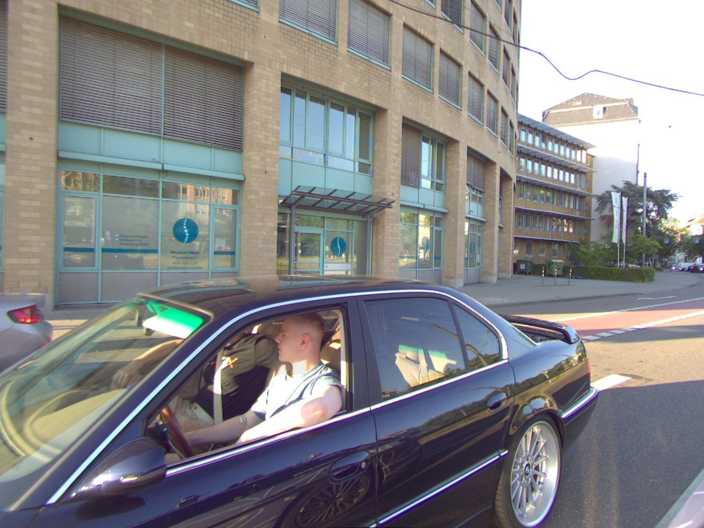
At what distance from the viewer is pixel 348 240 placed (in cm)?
1645

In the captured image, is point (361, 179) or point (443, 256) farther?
point (443, 256)

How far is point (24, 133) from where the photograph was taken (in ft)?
32.7

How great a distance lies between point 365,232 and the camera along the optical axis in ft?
56.0

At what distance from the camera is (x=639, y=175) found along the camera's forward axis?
57.3 metres

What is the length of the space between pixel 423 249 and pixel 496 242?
291 inches

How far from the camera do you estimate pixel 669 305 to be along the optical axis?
16028 millimetres

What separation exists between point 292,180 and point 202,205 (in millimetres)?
3084

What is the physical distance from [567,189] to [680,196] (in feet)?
48.6

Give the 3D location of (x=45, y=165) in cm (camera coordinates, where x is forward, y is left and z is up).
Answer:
(1020, 692, 216)

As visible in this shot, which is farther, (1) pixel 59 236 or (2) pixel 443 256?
(2) pixel 443 256

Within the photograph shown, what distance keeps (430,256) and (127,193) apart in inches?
504

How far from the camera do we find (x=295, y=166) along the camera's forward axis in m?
14.7

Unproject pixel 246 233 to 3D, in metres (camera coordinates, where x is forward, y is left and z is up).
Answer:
(13.21, 3.14, 0.88)

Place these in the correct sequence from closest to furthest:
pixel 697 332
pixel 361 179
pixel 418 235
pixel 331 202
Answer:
pixel 697 332, pixel 331 202, pixel 361 179, pixel 418 235

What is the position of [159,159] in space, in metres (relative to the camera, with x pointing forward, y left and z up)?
(12.17, 5.26, 2.75)

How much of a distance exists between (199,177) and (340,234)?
5310mm

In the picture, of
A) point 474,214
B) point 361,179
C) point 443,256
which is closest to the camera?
point 361,179

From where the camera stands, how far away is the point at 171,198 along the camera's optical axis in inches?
486

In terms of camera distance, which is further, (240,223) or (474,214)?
(474,214)

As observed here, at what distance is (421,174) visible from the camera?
62.8 ft

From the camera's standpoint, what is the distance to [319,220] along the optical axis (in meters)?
15.8

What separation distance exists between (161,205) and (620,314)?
44.7 feet
